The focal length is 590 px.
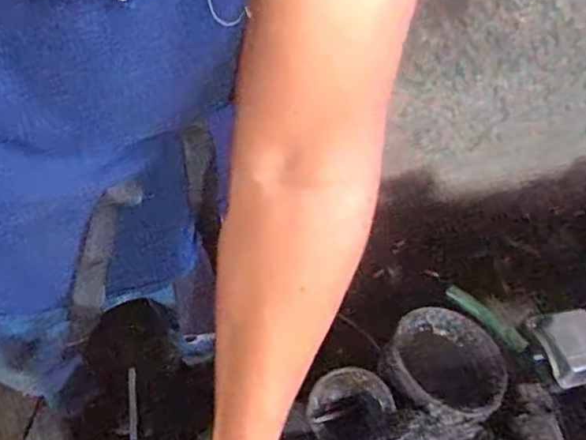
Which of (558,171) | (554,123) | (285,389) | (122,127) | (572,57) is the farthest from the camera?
(558,171)

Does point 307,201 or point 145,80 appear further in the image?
point 307,201

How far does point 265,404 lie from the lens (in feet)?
1.148

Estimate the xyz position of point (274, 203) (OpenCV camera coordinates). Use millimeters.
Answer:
(-10, -8, 298)

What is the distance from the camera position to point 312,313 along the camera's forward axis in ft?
1.060

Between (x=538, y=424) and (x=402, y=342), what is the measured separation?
15.4 centimetres

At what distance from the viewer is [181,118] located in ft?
0.979

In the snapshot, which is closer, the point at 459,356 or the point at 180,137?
the point at 180,137

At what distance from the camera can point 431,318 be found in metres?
0.697

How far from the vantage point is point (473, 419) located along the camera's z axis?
0.619m

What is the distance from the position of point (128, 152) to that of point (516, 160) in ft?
3.806

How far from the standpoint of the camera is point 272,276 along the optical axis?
312mm

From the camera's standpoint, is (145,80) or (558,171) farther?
(558,171)

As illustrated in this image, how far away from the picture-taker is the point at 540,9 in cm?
97.8

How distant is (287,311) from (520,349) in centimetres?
52.2

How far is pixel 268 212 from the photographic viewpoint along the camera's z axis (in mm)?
302

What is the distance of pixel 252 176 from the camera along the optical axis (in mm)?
301

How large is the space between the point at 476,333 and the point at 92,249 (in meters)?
0.462

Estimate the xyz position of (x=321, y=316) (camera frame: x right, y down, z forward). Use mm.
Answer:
(14, 53, 327)

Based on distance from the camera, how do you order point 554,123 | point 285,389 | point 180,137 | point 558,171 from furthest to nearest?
point 558,171 → point 554,123 → point 285,389 → point 180,137

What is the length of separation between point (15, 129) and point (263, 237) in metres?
0.133

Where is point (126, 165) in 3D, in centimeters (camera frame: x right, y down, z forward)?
(-9.7, -3.2, 33.0)

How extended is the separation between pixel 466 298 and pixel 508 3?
48.7 centimetres
